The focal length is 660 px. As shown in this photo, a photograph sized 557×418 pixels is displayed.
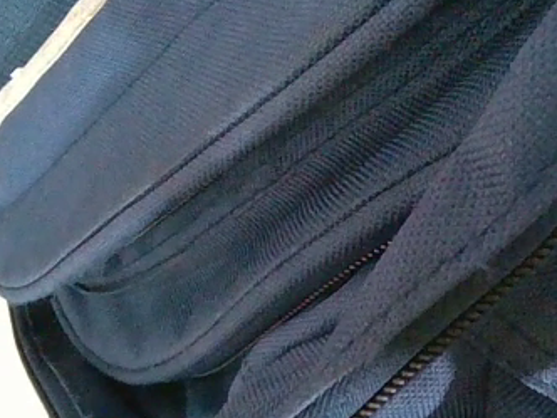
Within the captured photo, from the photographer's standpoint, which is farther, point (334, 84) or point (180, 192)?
point (180, 192)

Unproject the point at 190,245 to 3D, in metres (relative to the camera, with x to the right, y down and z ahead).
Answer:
(-0.021, 0.009, 0.168)

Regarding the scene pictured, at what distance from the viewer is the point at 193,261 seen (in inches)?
6.64

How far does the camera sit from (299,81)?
0.126 m

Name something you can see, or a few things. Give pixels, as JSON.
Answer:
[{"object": "student bag", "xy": [344, 202]}]

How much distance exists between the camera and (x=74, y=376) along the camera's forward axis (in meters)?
0.233

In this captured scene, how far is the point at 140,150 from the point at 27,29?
0.184 feet

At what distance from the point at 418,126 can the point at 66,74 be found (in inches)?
3.87

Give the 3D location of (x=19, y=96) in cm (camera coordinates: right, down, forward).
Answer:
(-7.0, -3.0, 19.6)

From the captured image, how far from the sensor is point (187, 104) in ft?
0.487

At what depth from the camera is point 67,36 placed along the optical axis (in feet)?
0.583

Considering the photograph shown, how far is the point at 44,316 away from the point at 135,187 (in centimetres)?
10.6

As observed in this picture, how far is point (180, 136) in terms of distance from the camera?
5.92 inches

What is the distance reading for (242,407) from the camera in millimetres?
137

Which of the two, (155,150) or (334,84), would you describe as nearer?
(334,84)

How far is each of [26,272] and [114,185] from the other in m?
0.053

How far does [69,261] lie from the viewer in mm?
188
